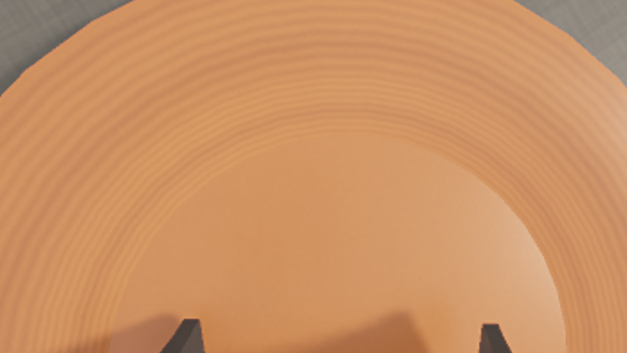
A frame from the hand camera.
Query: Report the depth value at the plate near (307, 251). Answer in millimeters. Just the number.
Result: 160
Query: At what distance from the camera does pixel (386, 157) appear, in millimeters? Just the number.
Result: 163
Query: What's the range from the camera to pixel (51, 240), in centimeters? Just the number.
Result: 15.1
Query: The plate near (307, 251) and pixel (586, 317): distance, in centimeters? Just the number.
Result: 9.6
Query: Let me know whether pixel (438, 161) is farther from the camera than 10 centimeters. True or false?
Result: True.
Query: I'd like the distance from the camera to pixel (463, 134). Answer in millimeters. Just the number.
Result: 162
